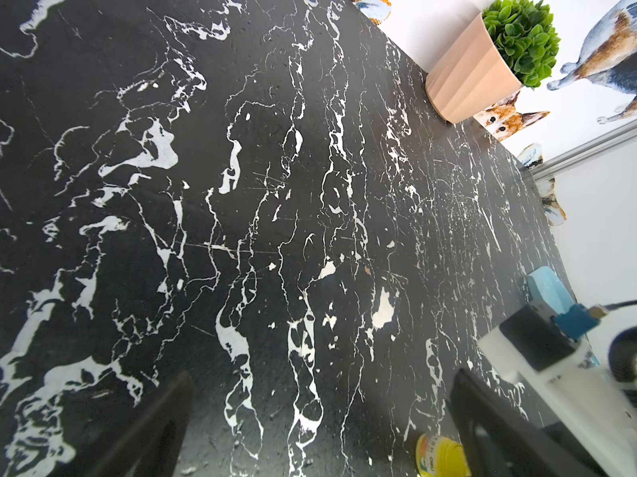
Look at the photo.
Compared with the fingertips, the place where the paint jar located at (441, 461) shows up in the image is lower.
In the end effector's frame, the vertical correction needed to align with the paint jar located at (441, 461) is 17 centimeters down.
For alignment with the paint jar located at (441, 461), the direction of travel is right.
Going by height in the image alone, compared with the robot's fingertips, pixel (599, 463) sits lower.
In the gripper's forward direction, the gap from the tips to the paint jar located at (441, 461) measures 5 centimeters.
